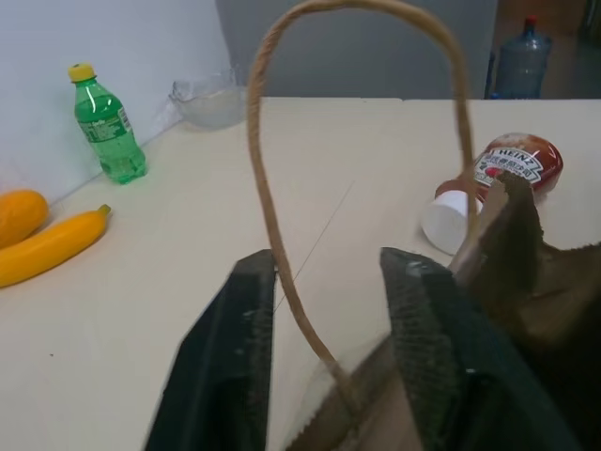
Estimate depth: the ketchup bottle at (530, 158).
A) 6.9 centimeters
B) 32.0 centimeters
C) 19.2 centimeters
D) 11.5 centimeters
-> B) 32.0 centimeters
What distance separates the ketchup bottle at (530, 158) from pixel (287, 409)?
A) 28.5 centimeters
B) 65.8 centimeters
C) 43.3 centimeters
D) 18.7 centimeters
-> A) 28.5 centimeters
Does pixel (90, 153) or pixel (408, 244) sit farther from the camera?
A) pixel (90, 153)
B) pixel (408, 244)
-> A) pixel (90, 153)
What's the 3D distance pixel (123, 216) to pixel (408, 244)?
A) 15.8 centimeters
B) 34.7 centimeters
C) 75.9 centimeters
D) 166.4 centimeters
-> B) 34.7 centimeters
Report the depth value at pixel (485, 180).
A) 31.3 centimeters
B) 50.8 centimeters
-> A) 31.3 centimeters
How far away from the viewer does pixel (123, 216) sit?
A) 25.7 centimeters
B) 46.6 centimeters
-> B) 46.6 centimeters
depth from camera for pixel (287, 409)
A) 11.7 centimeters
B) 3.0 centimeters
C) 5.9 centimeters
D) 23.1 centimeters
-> D) 23.1 centimeters
